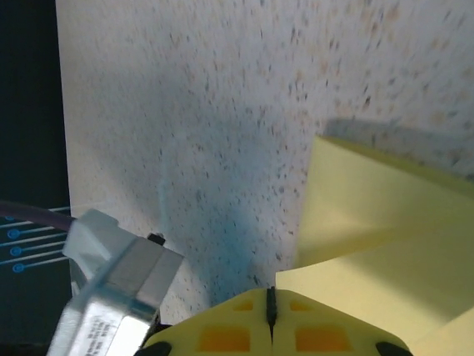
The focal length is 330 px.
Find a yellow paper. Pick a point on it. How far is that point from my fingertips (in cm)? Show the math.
Where the fingertips would meet: pixel (272, 307), depth ≈ 9.3 cm
Yellow paper: pixel (410, 286), depth ≈ 11.2 cm
Forward = object depth - fingertip depth = 11.2 - 9.3 = 1.9 cm
Right of the fingertips ≈ 4.8 cm
Down from the fingertips ≈ 0.0 cm
Straight-line distance = √(forward² + right² + down²) = √(1.9² + 4.8² + 0.0²) = 5.2 cm
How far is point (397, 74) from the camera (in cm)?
10.9
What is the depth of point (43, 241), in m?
0.63
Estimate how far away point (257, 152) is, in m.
0.17
